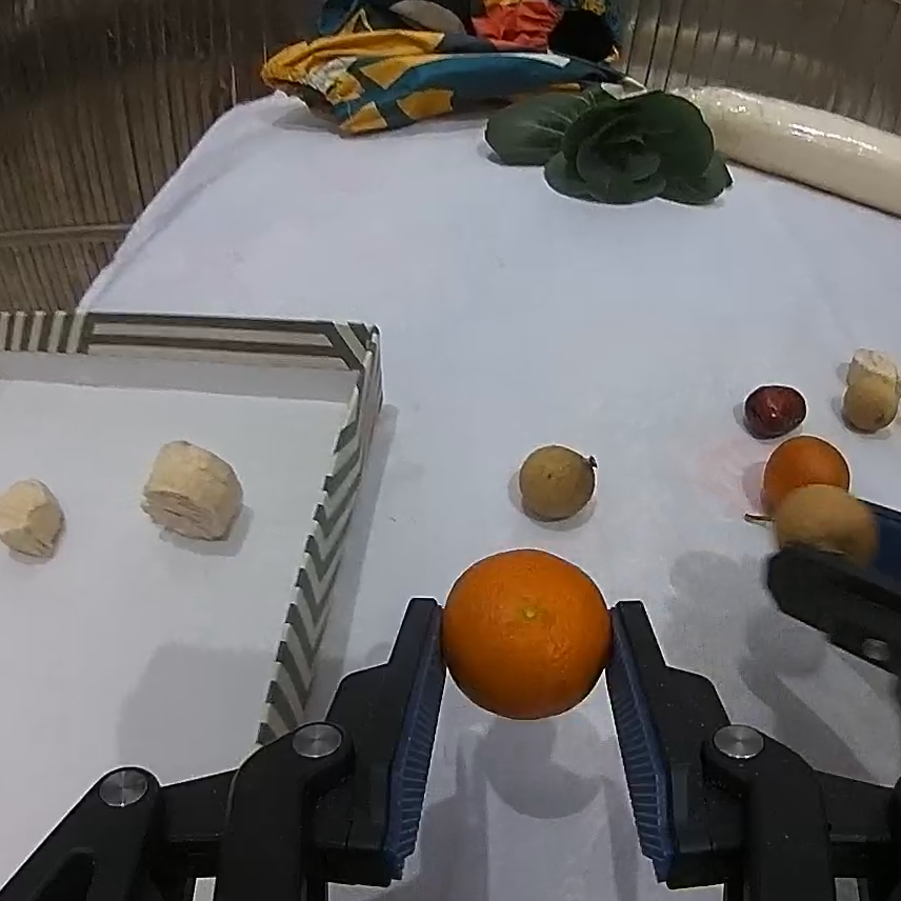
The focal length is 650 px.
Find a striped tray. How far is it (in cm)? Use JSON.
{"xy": [269, 343], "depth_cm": 22.3}
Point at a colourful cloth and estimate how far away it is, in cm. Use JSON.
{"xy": [434, 40], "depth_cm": 43.0}
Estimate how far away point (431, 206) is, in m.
0.36
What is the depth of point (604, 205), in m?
0.39
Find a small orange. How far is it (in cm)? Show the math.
Location: (527, 624)
Opposite edges: (526, 549), (526, 719)
Span in the image = 719 - 549 = 170 px
Real span ≈ 3.0 cm
Distance = focal length · real span / span in the image = 650 · 3.0 / 170 = 11.5 cm
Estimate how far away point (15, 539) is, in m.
0.17
